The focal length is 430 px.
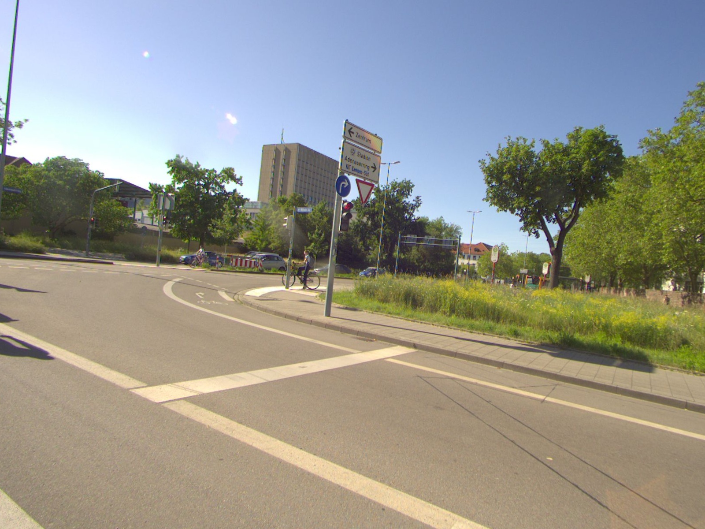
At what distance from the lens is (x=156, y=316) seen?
9.83 m

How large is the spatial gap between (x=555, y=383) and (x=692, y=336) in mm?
7414

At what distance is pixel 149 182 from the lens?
170 feet

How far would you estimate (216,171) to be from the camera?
57656 millimetres

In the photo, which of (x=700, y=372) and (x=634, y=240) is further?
(x=634, y=240)

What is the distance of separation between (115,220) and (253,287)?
1344 inches

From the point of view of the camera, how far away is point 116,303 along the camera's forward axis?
11103mm

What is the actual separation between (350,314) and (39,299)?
24.8 ft

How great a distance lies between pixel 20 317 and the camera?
7.87 meters

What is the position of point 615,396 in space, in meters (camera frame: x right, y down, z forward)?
(4.47, 2.15, 7.09)

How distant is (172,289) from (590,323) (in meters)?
13.4

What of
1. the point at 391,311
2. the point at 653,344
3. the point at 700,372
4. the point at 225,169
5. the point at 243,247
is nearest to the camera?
the point at 700,372

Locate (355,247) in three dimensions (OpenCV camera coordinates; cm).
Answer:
(65, -293, 8019)

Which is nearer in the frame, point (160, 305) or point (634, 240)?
point (160, 305)

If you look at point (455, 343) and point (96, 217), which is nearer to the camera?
point (455, 343)

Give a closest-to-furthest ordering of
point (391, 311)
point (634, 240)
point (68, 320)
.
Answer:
point (68, 320) → point (391, 311) → point (634, 240)

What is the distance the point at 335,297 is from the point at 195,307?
5297mm

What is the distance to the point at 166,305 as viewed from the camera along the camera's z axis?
11710 millimetres

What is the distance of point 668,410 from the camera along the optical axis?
6584 millimetres

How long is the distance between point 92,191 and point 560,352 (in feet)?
138

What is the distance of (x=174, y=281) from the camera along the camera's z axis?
58.5 ft

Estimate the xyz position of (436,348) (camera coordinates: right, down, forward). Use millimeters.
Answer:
(1836, 1748, 9296)

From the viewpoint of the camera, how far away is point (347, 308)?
14.5 m
